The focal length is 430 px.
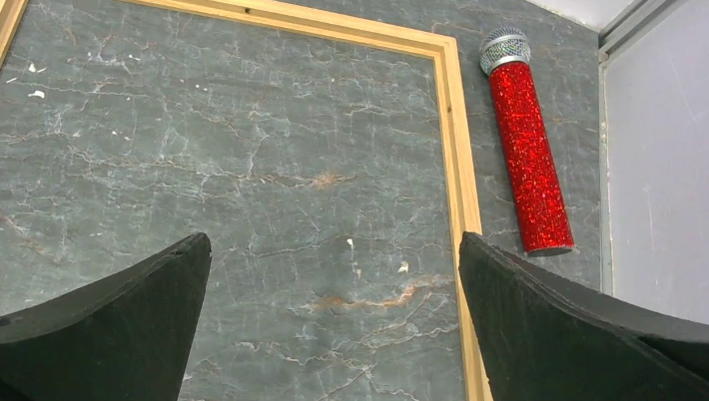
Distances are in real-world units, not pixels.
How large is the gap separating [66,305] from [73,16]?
1.212 feet

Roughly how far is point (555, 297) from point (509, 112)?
0.352 meters

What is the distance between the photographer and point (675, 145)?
16.76 inches

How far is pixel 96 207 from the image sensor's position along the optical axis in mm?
300

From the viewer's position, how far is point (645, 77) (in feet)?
1.611

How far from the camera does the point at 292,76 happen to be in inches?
15.35

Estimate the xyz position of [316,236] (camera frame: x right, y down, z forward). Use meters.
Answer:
(-0.031, 0.029, 0.339)

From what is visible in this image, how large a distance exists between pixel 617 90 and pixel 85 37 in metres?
0.568

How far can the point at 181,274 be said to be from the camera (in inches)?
4.78

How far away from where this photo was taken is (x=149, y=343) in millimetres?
101

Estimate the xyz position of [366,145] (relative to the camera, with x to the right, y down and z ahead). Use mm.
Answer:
(11, -49, 384)

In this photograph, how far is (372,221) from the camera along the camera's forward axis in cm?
35.8

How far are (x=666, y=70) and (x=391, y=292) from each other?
1.286ft

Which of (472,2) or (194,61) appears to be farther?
(472,2)

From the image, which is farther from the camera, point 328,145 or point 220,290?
point 328,145

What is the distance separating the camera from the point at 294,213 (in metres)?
0.341

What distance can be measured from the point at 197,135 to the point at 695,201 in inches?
16.99

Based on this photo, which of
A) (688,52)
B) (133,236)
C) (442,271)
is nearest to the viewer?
(133,236)

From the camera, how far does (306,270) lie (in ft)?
1.072

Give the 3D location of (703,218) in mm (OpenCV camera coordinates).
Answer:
(296, 16, 376)

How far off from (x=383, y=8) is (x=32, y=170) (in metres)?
0.358

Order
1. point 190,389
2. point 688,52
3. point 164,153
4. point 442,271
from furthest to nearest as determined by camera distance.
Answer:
point 688,52 > point 442,271 > point 164,153 > point 190,389

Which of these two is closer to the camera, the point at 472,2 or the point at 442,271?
the point at 442,271
